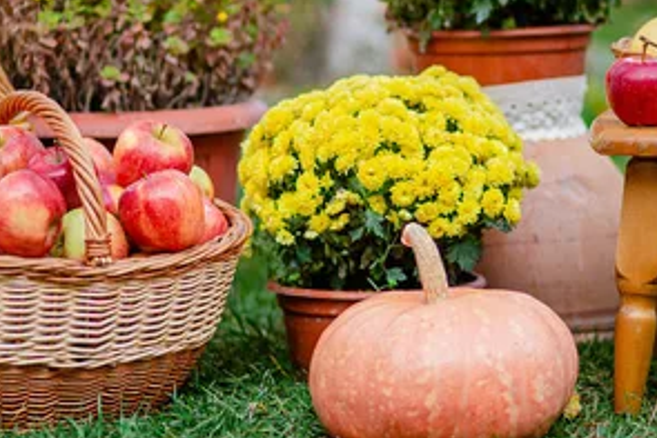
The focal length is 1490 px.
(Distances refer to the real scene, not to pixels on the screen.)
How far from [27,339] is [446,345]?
756mm

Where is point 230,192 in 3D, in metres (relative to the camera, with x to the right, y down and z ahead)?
(-0.25, -0.07, 3.81)

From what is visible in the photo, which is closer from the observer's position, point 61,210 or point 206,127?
point 61,210

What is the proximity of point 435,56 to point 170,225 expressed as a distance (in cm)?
101

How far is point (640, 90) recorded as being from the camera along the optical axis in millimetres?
2781

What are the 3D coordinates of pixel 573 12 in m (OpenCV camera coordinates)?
(0.57, -0.49, 3.48)

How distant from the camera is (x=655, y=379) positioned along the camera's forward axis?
3.10 metres

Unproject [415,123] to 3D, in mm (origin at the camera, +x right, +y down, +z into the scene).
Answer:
(178, -196, 3050)

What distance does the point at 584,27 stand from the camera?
11.3 feet

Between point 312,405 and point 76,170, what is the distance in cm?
64

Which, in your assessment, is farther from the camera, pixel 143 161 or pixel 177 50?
pixel 177 50

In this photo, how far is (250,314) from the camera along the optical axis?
12.0 feet

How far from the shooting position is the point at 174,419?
9.35ft

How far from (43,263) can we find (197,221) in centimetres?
31

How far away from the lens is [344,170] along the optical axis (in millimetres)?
3025

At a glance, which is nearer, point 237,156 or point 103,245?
point 103,245

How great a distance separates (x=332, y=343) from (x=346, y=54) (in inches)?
185

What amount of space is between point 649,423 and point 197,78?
1.51 metres

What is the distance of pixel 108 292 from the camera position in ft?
8.87

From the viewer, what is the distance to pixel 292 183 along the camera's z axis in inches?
122

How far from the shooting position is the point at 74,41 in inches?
141
